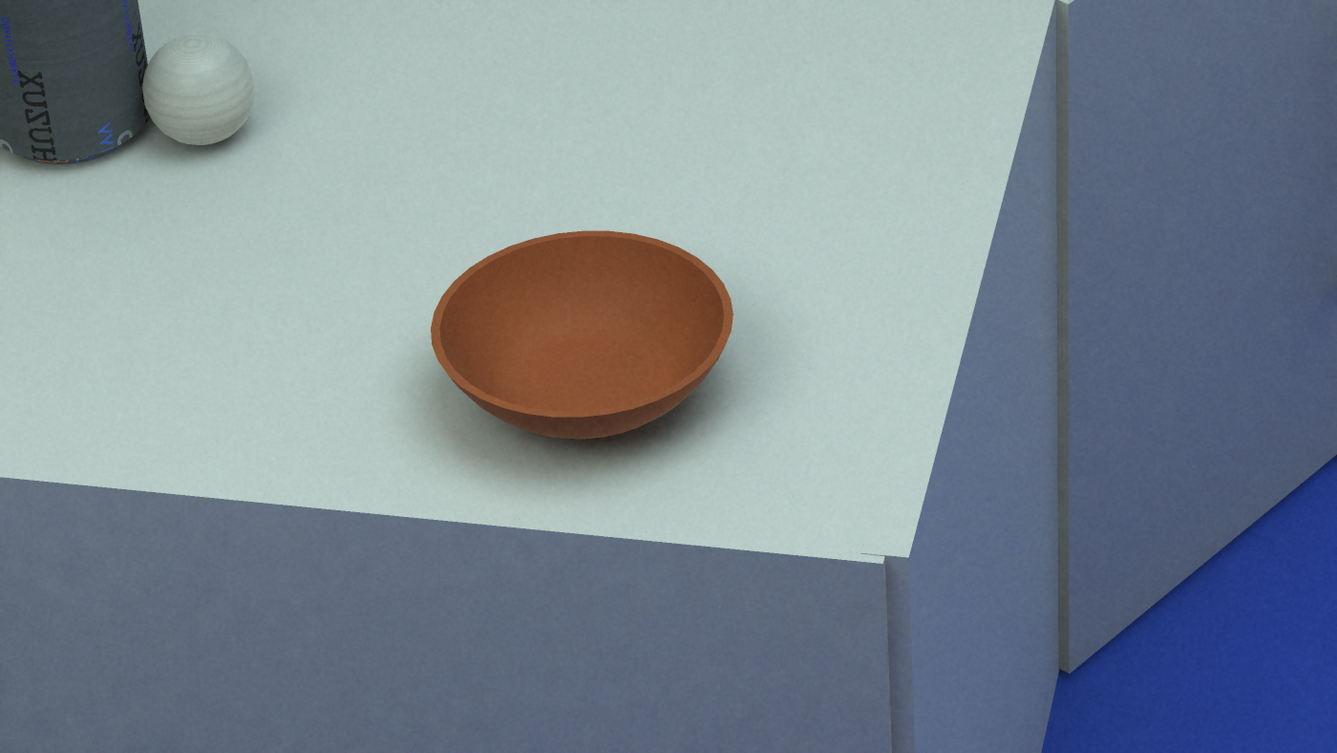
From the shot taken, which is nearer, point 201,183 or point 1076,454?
point 201,183

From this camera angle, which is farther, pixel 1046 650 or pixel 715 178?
pixel 1046 650

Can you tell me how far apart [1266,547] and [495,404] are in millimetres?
572

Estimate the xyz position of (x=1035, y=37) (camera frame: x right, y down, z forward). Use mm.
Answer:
(133, -123, 1606)

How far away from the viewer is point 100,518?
4.746 ft

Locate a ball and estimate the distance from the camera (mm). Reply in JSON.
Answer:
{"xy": [199, 89], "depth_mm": 1557}

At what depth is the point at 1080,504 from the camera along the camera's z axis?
5.841ft

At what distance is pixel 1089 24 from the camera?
164.0 centimetres

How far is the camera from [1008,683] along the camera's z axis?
167.2 cm

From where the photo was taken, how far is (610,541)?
140.5cm

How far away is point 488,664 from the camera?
1450 mm

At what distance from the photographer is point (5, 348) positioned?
1498 millimetres

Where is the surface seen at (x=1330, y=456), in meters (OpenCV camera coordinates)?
(0.288, 0.035, 1.927)

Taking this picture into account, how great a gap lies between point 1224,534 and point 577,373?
502 mm

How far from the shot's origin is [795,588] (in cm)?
140.0

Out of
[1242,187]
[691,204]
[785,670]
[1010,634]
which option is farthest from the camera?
[1242,187]

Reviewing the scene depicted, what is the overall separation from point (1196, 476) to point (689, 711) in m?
0.46

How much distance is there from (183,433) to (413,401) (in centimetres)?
7.6
